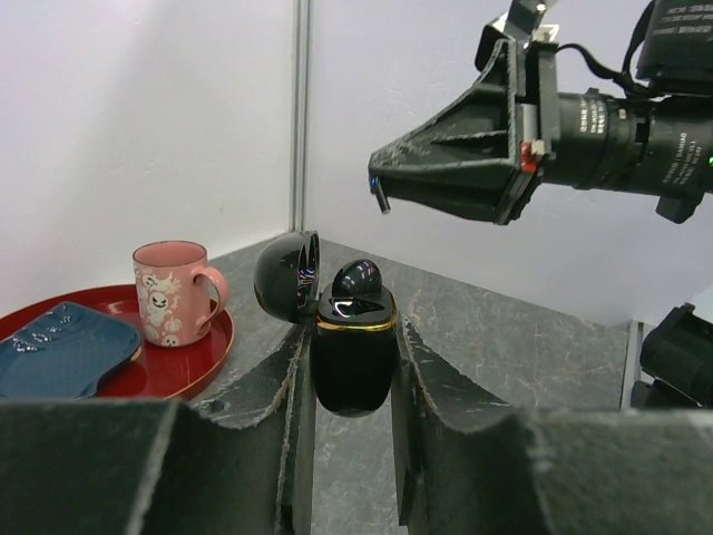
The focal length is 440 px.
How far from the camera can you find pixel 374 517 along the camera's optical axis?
14.61 inches

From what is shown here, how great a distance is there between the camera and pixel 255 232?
0.968m

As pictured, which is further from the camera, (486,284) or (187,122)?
(486,284)

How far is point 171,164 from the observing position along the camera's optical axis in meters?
0.747

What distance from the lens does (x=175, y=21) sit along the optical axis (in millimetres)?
684

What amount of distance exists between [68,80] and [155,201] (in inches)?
8.43

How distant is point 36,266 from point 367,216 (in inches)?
23.44

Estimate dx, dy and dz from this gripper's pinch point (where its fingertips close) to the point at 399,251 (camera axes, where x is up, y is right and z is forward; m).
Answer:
(0.057, 0.079, 0.787)

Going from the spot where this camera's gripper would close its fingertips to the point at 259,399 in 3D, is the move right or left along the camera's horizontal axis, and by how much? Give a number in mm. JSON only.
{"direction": "left", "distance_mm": 17}

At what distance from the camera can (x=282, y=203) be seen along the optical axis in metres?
1.015

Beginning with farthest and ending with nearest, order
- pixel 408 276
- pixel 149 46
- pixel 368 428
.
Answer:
pixel 408 276
pixel 149 46
pixel 368 428

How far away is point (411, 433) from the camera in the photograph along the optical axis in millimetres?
85

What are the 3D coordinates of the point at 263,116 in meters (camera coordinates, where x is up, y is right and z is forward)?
(0.313, -0.204, 0.891)

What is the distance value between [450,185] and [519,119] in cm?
5.3

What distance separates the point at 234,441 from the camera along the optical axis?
0.146 ft

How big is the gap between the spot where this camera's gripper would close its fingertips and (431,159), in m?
0.142

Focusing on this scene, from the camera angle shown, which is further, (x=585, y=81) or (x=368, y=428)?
(x=585, y=81)

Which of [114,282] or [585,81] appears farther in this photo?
[114,282]

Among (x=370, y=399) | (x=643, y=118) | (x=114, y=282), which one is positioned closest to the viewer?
(x=370, y=399)

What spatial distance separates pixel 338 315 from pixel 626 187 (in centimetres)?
23.9

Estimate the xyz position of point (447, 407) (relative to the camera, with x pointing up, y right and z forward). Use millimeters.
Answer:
(-23, 14, 74)

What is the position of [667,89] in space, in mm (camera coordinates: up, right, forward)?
(105, 178, 252)

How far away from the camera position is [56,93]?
57.6 centimetres

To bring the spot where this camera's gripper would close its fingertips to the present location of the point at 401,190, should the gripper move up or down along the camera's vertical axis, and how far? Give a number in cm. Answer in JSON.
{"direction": "up", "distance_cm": 6.7}

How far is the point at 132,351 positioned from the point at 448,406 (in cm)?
51.9

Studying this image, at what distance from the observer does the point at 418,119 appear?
0.835 m

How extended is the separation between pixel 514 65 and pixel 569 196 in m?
0.532
